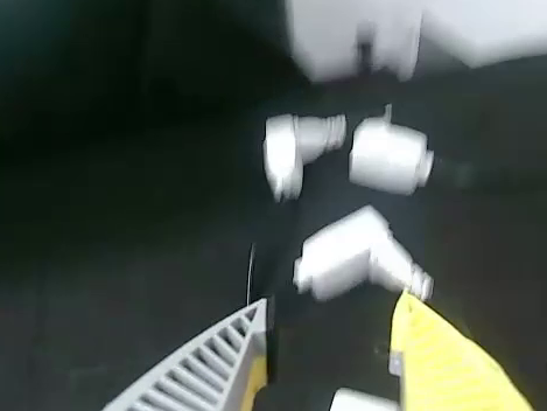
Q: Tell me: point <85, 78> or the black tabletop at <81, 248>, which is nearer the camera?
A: The black tabletop at <81, 248>, I think.
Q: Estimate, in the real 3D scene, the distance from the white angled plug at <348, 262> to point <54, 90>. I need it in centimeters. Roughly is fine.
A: I get 27 centimeters.
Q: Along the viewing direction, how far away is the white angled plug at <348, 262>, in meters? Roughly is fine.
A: Estimated at 0.29 meters.
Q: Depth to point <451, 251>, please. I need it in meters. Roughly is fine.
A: Approximately 0.30 meters.
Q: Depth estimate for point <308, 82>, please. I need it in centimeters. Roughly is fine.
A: Roughly 44 centimeters.
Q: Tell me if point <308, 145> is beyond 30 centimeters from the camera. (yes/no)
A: Yes
